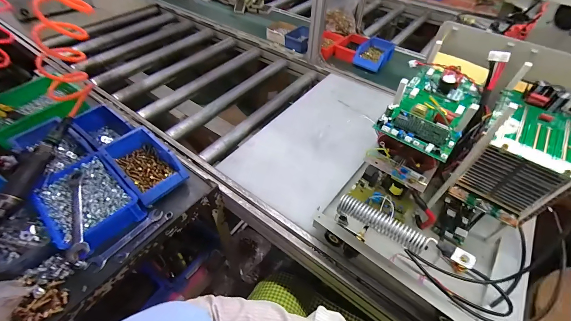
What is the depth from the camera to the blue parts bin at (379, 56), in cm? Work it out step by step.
Opposite edges: (357, 48), (389, 60)
Real span parallel to the image plane ≈ 13.4 cm
Span in the image = √((389 - 357)² + (60 - 48)²) = 34 px
Focal length ≈ 260 px
Distance = focal length × real span / span in the image = 260 × 13.4 / 34 = 102.5 cm
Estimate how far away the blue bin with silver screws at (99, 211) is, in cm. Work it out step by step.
Opposite edges: (52, 243), (130, 189)
Real span parallel to the image plane ≈ 20.1 cm
Span in the image = √((130 - 52)² + (243 - 189)²) = 95 px
Distance = focal length × real span / span in the image = 260 × 20.1 / 95 = 55.0 cm
